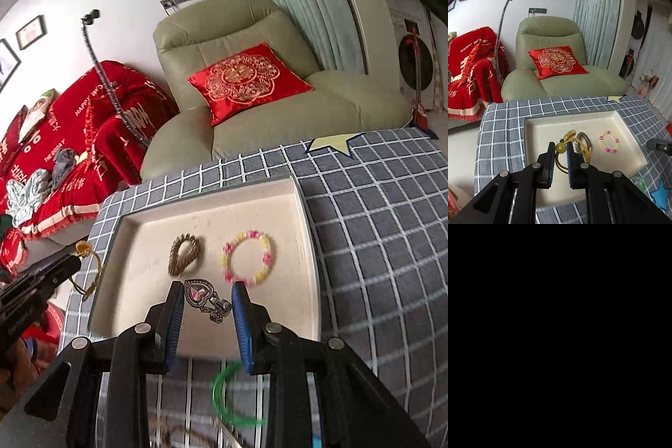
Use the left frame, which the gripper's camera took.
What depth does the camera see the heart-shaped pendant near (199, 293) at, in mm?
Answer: 124 mm
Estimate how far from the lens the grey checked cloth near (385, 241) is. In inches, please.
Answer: 7.7 in
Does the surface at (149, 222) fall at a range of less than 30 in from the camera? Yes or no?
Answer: yes
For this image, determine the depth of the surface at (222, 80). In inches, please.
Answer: 27.7 in
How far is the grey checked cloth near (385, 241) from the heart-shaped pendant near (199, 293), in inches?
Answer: 8.7 in
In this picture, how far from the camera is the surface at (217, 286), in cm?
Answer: 23.8 cm
